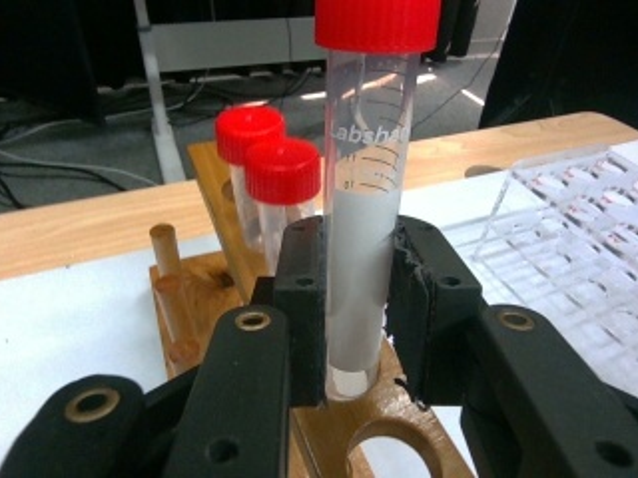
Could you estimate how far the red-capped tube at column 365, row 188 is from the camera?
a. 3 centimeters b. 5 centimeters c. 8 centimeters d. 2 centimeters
c
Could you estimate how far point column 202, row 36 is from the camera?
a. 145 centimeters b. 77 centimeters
a
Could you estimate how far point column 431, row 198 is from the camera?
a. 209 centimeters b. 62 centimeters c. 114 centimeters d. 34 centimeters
d
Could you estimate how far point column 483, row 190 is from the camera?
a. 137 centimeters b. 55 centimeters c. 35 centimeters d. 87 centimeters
c
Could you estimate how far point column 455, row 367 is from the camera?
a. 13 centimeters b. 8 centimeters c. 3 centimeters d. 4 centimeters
b
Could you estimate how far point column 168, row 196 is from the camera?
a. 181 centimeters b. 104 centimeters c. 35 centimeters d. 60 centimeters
c
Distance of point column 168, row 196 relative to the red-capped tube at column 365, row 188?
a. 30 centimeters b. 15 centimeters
a
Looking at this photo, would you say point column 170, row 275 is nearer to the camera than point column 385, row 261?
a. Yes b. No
b
